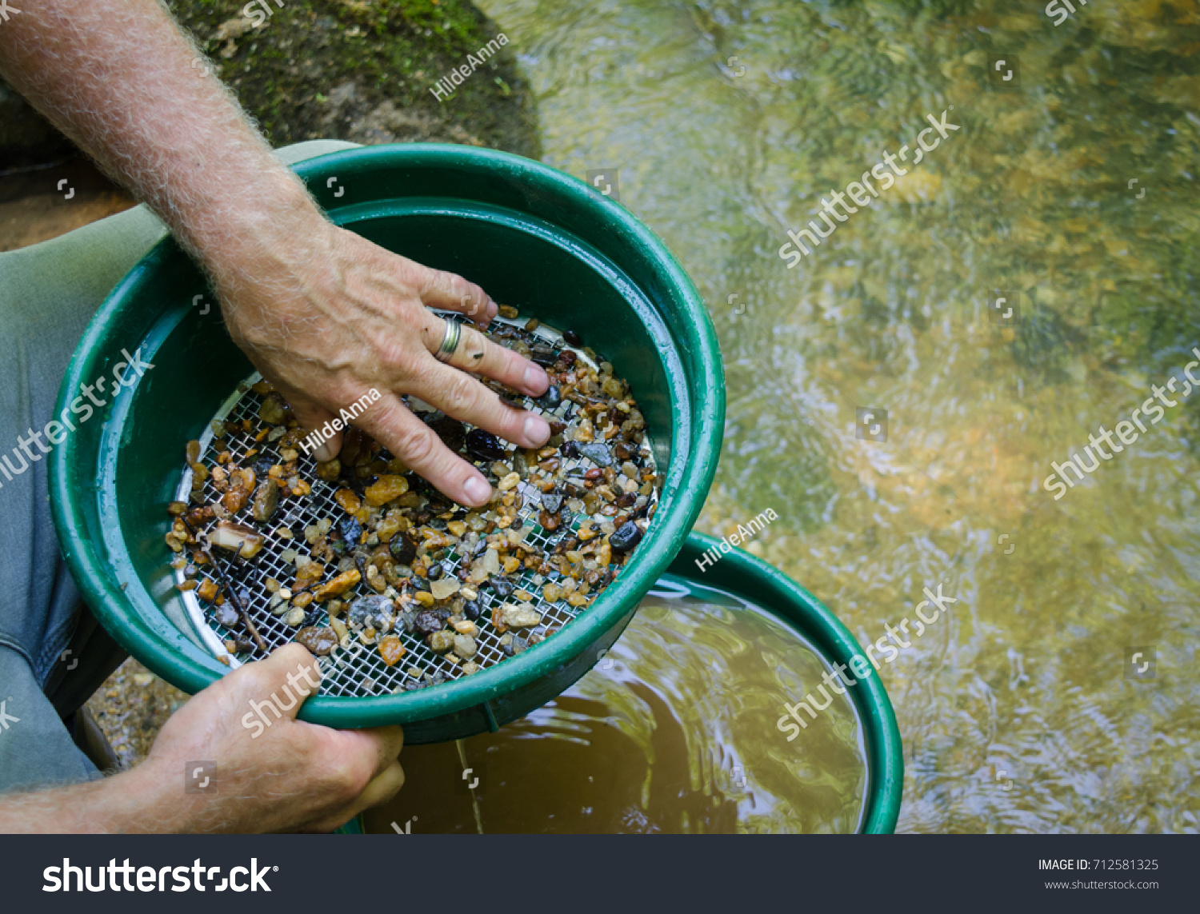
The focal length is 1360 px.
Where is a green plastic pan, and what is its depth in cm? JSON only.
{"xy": [434, 230], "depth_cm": 76.1}
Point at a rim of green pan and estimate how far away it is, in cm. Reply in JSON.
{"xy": [486, 681], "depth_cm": 60.8}
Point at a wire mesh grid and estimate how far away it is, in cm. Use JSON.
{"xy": [323, 505], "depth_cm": 73.9}
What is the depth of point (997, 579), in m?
0.99
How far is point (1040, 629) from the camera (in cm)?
97.8
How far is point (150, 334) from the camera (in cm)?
70.6
